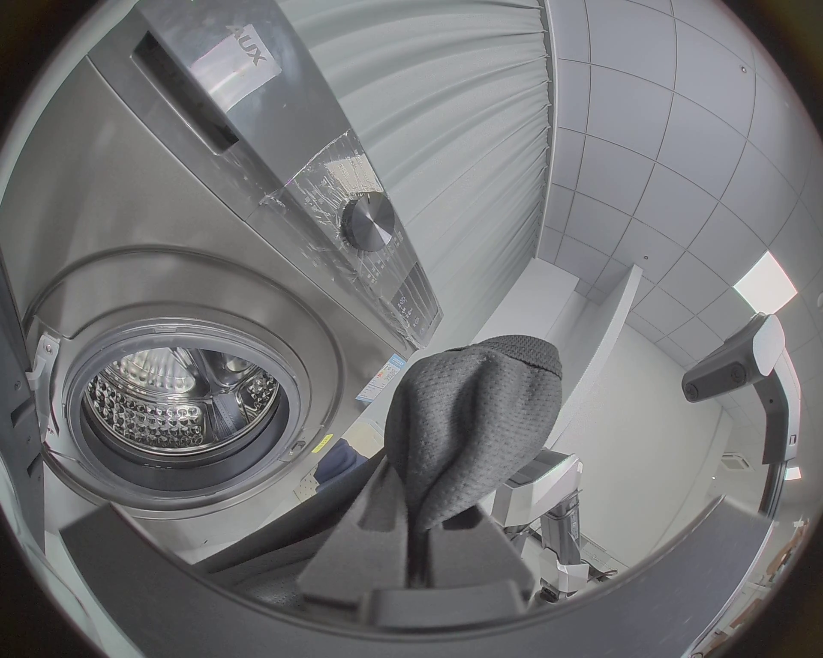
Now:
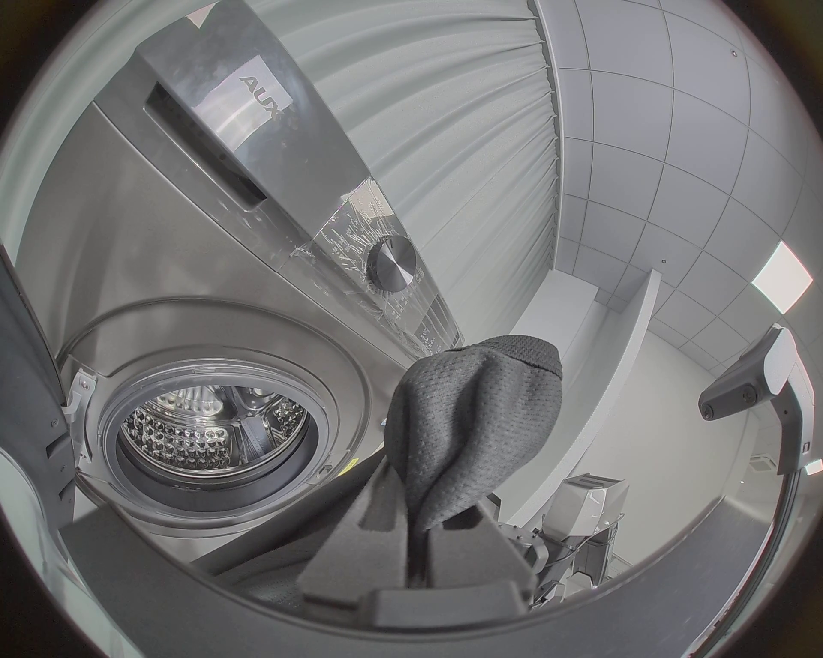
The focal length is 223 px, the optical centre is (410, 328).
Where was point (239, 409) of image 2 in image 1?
[212, 386]
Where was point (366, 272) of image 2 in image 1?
[340, 228]
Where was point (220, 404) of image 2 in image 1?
[192, 380]
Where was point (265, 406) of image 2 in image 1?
[239, 383]
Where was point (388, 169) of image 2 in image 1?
[377, 139]
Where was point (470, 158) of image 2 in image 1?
[459, 138]
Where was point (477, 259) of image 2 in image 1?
[460, 241]
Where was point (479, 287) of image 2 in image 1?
[461, 269]
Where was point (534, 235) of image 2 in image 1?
[519, 222]
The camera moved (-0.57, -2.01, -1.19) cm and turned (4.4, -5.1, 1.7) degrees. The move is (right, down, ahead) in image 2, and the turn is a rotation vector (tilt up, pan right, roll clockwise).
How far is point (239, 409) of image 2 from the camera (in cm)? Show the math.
In image 1: (212, 386)
Lens distortion: too large to triangulate
Estimated depth ≈ 47.9 cm
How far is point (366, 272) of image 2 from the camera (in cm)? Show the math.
In image 1: (340, 228)
Lens distortion: too large to triangulate
Estimated depth ≈ 21.3 cm
